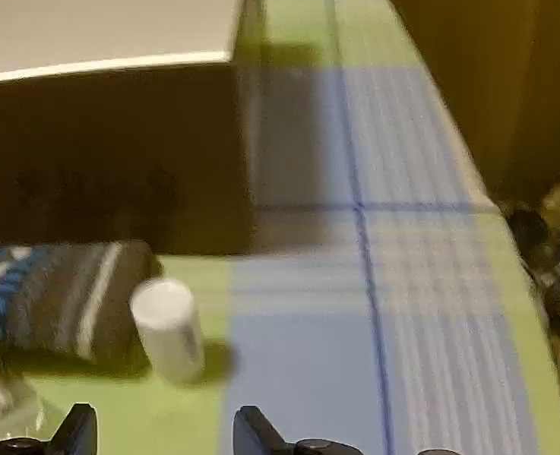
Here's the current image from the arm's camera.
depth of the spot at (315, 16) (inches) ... 21.7
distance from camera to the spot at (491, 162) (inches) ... 35.9
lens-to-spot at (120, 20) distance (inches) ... 18.4
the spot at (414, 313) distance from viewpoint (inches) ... 11.4
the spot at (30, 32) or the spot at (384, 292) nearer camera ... spot at (384, 292)
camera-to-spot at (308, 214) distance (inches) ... 13.6
